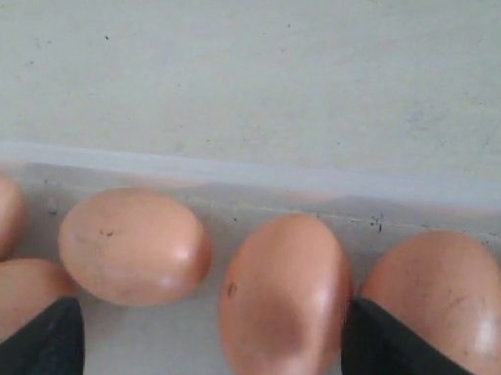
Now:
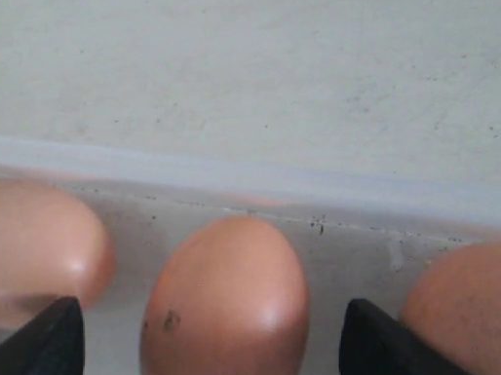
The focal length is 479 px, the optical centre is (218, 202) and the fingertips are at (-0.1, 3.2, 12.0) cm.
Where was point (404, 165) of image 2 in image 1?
[458, 173]
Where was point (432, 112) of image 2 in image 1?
[482, 130]
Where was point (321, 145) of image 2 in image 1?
[384, 158]
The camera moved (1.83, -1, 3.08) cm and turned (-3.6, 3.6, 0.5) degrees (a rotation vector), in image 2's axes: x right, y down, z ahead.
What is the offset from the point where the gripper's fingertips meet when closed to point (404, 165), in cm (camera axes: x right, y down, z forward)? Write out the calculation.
Same point in image 1: (458, 173)
Lens distortion: small
Corrected for the turn = (458, 173) rotated by (3.6, -3.6, -0.5) degrees = (422, 142)
Parallax in y = 142 - 165 = -23 px
Pixels from centre = 142 - 202 = -60 px
Depth = (focal length * move down - pixels from centre * move ahead) / parallax = (479 * (-1) - (-60) * 3.08) / (-23) = (-479 - (-184.8)) / (-23) = -294.2 / (-23) = 12.8 cm
Right of the camera = (x - centre x) * depth / focal length = (404 - 218) * 12.8 / 479 = 5.0 cm
Down from the camera = (y - centre y) * depth / focal length = (165 - 202) * 12.8 / 479 = -1.0 cm
From the fingertips = (right, down, depth) - fingertips = (5.0, -1.0, 12.8) - (-0.1, 3.2, 12.0) = (5.1, -4.2, 0.8) cm
Would the fingertips close on that exact spot? no
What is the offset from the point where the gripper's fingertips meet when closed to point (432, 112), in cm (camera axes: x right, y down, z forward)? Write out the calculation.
Same point in image 1: (482, 130)
Lens distortion: small, but there's too little parallax to triangulate reliably
Estimated depth ≈ 13.7 cm
Right of the camera = (x - centre x) * depth / focal length = (432 - 218) * 13.7 / 479 = 6.1 cm
Down from the camera = (y - centre y) * depth / focal length = (112 - 202) * 13.7 / 479 = -2.6 cm
From the fingertips = (right, down, depth) - fingertips = (6.1, -2.6, 13.7) - (-0.1, 3.2, 12.0) = (6.2, -5.8, 1.7) cm
Would the fingertips close on that exact spot? no
